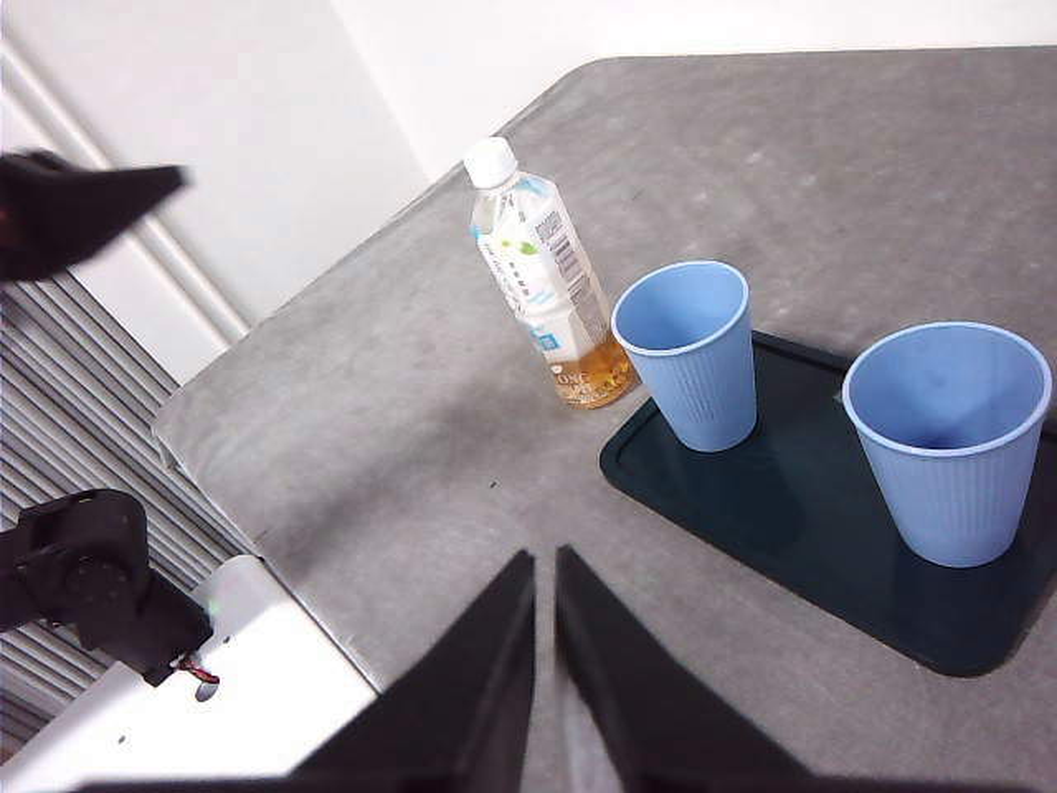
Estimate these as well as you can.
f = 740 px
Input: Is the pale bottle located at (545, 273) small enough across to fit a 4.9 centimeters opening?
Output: no
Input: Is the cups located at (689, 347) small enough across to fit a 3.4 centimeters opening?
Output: no
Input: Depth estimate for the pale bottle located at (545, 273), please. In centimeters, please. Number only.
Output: 49.2
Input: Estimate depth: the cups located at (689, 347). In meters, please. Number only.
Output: 0.418
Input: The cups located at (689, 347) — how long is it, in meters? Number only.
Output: 0.122
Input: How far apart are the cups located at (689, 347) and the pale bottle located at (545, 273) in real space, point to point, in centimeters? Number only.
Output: 12.2
